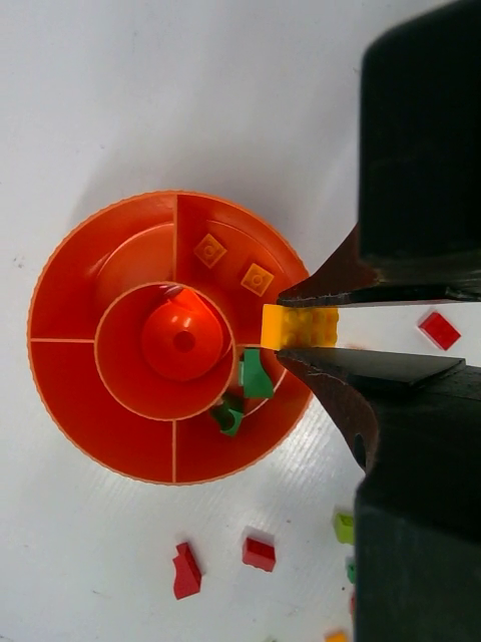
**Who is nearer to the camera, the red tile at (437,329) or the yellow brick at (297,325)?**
the yellow brick

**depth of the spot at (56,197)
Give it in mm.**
about 283 millimetres

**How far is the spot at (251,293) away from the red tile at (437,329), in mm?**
about 139 millimetres

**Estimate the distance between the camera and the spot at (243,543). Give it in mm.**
about 304 millimetres

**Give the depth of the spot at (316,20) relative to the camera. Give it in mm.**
about 270 millimetres

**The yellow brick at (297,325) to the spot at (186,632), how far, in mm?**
about 308 millimetres

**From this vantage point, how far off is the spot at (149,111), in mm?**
about 277 millimetres

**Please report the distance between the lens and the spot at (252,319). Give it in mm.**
about 252 millimetres

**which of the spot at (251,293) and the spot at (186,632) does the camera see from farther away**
the spot at (186,632)

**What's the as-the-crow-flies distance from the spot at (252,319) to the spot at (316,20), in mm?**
about 212 millimetres

